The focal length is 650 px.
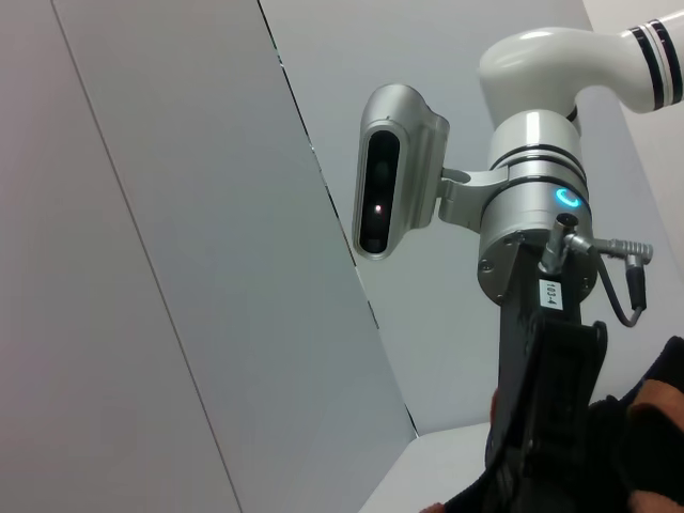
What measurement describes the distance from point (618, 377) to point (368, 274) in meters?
0.363

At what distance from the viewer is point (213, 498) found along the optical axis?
0.609m

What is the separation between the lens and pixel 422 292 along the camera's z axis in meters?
0.937

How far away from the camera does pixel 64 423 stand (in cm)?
49.9

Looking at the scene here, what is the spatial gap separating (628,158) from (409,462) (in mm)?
491

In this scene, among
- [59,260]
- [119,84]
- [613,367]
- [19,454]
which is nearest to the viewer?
[19,454]

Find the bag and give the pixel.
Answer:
(641, 450)

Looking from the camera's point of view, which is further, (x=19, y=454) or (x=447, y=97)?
(x=447, y=97)

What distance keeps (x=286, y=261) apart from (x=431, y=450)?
34.8 cm

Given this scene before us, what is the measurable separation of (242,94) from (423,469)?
1.807ft

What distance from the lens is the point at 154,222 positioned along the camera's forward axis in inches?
25.39

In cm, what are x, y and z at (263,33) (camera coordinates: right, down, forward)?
(-10.3, -32.6, 94.5)

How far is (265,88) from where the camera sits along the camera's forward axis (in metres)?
0.904

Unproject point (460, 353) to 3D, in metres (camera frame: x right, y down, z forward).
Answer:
(0.179, 0.134, 0.932)

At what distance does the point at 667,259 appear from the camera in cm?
80.2

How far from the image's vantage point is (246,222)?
77.8 cm

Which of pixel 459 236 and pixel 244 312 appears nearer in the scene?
pixel 244 312

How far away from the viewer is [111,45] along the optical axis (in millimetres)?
669
